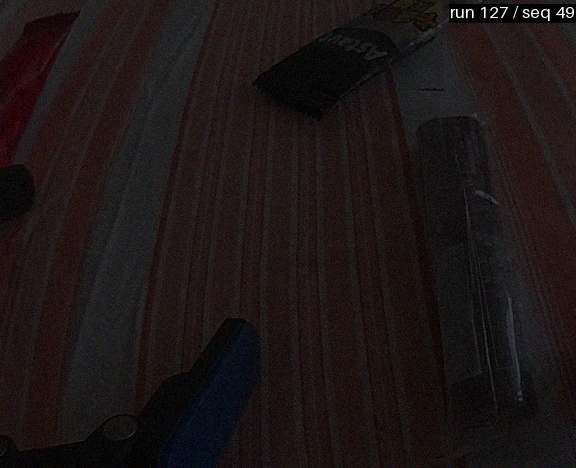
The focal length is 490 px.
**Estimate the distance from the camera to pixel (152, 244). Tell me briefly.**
Approximately 157 millimetres.

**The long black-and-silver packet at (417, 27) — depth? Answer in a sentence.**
The camera is 169 millimetres from the long black-and-silver packet at (417, 27).

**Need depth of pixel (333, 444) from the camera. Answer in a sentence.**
Pixel (333, 444) sits about 110 millimetres away.

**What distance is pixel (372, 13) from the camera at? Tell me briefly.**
Close to 186 millimetres.

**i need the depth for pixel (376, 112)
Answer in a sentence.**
It's roughly 168 millimetres from the lens.

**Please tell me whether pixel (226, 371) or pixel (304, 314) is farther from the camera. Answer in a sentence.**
That would be pixel (304, 314).

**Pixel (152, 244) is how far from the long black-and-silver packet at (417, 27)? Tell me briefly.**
roughly 123 millimetres

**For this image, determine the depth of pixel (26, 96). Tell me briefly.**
Maybe 187 millimetres.

